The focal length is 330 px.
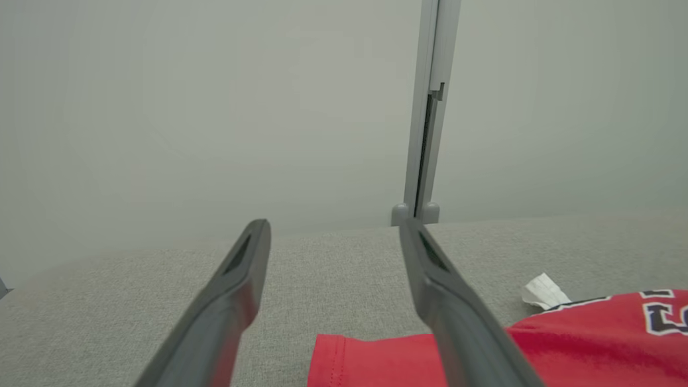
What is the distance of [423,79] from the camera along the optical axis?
0.652 metres

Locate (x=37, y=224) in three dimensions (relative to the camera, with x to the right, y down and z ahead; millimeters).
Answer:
(-663, 66, 673)

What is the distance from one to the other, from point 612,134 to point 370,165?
0.567 metres

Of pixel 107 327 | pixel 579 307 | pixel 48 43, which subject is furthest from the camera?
pixel 48 43

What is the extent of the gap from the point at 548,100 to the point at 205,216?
0.781m

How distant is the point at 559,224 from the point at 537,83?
0.378 meters

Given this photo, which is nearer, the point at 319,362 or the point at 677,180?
the point at 319,362

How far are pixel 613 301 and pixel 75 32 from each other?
79.9cm

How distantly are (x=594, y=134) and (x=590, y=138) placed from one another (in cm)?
1.0

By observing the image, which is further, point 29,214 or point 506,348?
point 29,214

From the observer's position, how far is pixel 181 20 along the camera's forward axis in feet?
1.825

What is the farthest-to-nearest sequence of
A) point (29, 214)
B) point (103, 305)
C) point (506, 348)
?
1. point (29, 214)
2. point (103, 305)
3. point (506, 348)

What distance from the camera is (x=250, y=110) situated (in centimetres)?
63.4

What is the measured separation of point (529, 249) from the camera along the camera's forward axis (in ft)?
1.194

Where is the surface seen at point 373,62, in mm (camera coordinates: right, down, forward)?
(56, -249, 625)

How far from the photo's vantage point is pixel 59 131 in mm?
601

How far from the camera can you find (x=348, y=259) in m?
0.355

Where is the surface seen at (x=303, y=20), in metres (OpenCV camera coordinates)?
(-0.071, -0.305, 0.581)

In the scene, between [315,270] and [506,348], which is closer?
[506,348]

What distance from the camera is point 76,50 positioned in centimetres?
55.1

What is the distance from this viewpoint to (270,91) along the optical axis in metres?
0.624

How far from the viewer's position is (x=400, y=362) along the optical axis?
0.595 feet

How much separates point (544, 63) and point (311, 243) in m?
0.607
